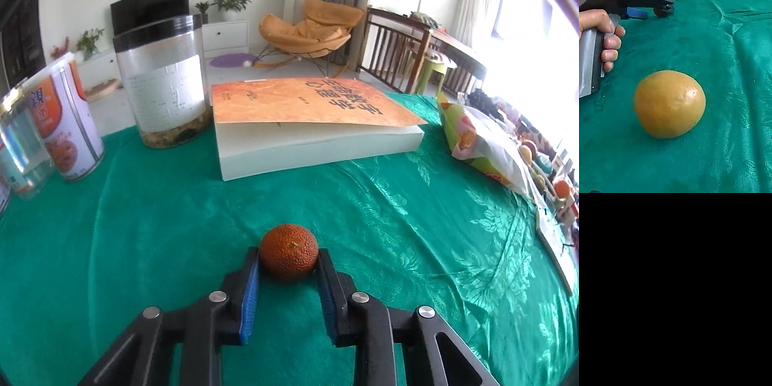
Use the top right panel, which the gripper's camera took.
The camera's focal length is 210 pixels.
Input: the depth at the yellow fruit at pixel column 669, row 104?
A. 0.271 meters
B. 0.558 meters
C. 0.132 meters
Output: C
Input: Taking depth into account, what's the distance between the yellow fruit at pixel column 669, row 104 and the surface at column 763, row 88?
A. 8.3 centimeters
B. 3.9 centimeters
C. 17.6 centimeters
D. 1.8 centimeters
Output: A
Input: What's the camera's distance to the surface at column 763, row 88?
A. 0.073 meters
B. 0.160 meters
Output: B
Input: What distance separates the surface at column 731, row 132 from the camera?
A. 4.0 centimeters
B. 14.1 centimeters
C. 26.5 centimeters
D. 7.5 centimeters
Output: B
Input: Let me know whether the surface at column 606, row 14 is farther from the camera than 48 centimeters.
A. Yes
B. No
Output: B
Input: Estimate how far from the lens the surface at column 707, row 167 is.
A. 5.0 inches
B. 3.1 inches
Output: A
